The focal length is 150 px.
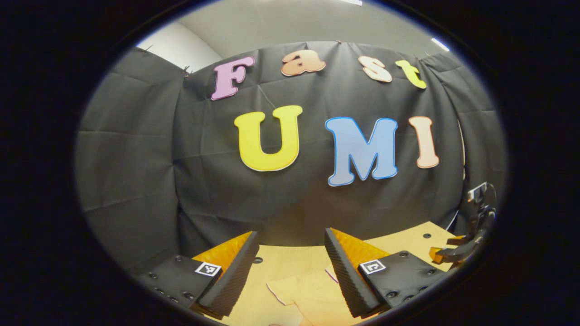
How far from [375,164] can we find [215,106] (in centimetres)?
103.9

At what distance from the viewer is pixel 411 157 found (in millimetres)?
570

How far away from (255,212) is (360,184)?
52.3cm

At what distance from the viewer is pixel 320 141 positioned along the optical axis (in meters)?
0.649

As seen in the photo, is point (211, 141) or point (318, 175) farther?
point (211, 141)

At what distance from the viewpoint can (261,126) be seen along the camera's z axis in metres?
0.728

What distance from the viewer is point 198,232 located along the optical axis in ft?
2.283

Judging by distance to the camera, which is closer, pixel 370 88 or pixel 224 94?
pixel 370 88

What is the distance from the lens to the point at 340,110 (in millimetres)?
661

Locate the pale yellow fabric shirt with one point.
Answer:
(308, 294)

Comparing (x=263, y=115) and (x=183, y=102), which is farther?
(x=183, y=102)

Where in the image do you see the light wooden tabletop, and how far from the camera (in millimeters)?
(290, 260), 515 millimeters

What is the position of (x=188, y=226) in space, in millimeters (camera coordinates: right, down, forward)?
(-690, 474, 704)

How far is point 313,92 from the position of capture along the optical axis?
71.0 cm

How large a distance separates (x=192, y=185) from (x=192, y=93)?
2.944 ft

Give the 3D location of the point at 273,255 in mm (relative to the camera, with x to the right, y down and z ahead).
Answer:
(-82, 497, 557)

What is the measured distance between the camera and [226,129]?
75.2cm

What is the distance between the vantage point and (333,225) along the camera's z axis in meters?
0.616

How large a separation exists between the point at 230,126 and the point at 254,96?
0.259m
